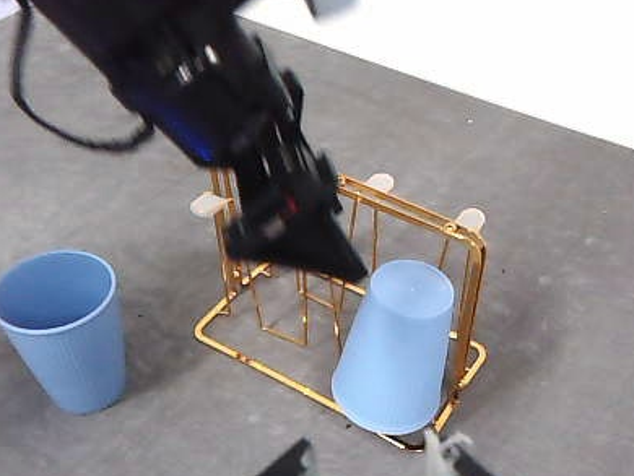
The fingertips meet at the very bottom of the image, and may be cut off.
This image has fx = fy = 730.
Question: Is the rack at (421, 220) beyond where the jaws end up after a 10 inches advance along their pointing direction?
Answer: yes

Question: Would you say the rack at (421, 220) is left or right of the gripper?
Answer: right

